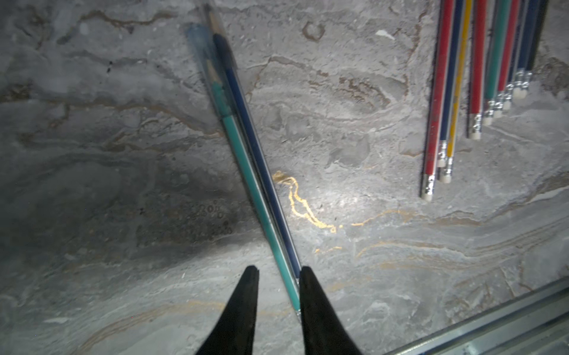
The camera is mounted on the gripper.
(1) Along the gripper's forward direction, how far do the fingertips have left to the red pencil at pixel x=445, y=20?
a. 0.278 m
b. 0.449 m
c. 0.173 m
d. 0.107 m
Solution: d
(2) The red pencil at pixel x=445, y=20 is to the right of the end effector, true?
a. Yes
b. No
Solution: a
